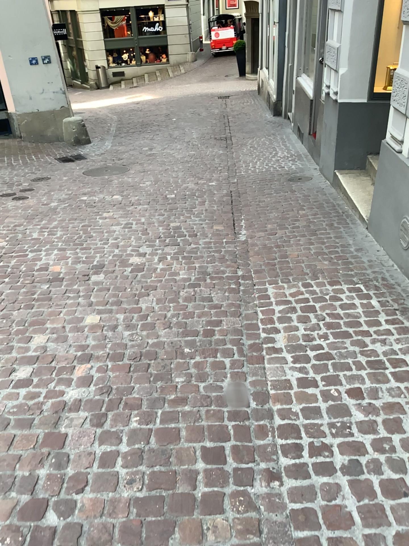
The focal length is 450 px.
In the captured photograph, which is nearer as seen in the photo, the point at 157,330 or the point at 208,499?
the point at 208,499

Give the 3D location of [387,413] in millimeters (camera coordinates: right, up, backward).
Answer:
(805, -641, -1986)

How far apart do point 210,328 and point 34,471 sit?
1.27m

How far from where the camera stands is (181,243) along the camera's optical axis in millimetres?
4078

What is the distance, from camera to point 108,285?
3.35m

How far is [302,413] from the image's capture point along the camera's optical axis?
6.68ft

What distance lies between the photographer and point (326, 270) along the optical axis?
3.33 m

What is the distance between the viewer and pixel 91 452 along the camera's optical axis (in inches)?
74.3

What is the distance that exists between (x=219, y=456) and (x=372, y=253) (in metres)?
2.26

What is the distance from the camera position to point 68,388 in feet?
7.45

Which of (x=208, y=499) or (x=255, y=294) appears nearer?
(x=208, y=499)

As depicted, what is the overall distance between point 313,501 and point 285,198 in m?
3.75

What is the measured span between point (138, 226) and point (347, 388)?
2888 millimetres

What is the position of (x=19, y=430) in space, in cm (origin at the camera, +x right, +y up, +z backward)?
(-81, -72, -201)

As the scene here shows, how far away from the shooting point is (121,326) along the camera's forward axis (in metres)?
2.82

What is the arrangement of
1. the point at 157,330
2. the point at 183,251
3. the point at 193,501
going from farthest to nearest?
the point at 183,251 → the point at 157,330 → the point at 193,501

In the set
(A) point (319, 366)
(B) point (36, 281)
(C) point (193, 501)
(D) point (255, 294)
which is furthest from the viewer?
(B) point (36, 281)

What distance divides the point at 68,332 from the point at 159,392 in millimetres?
843

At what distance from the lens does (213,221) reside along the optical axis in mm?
4523

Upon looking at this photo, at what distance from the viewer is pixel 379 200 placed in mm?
3697

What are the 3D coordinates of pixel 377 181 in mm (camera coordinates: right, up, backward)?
(1421, 702, -3719)

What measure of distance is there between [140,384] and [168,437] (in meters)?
0.41

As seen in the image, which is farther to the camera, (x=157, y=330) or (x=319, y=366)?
(x=157, y=330)
